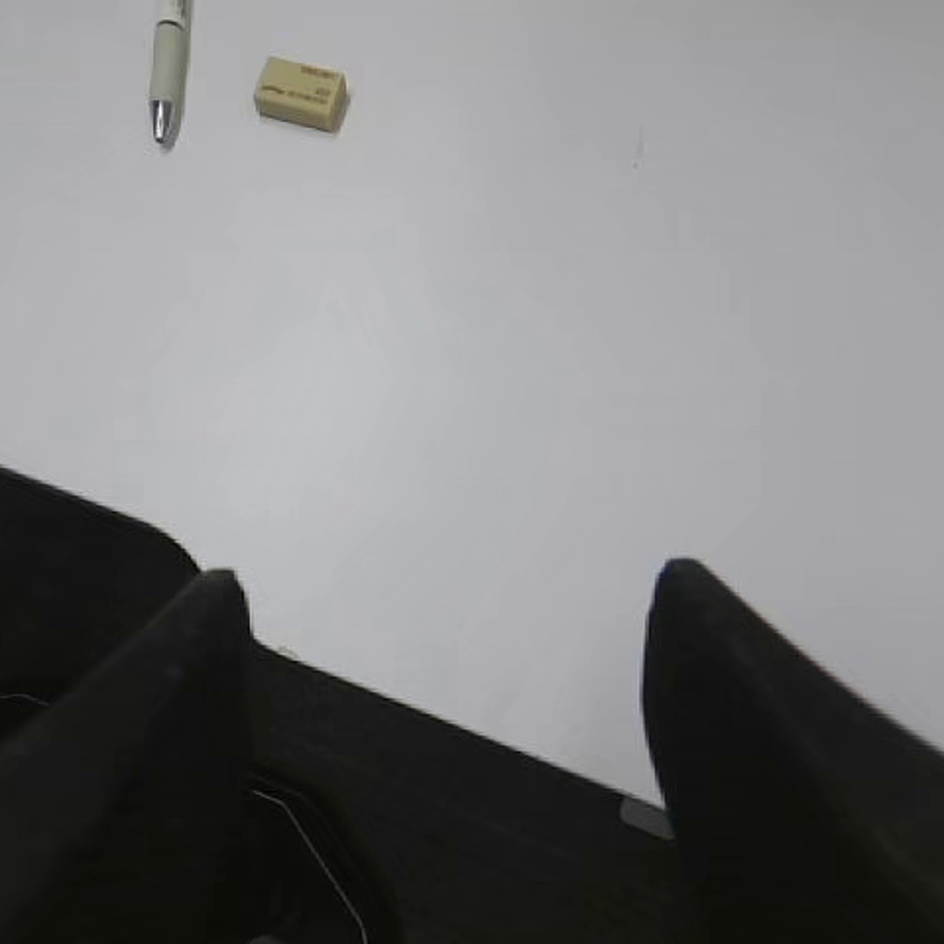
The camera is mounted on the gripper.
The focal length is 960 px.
the pen @ <168, 87> in-plane gripper correction: 10.6 cm to the left and 4.0 cm up
the boxy yellow eraser @ <294, 93> in-plane gripper correction: 5.6 cm to the left and 3.8 cm up
end effector advance needed to reach the boxy yellow eraser @ <294, 93>: 30.6 cm
the pen @ <168, 87> observed depth: 38.5 cm
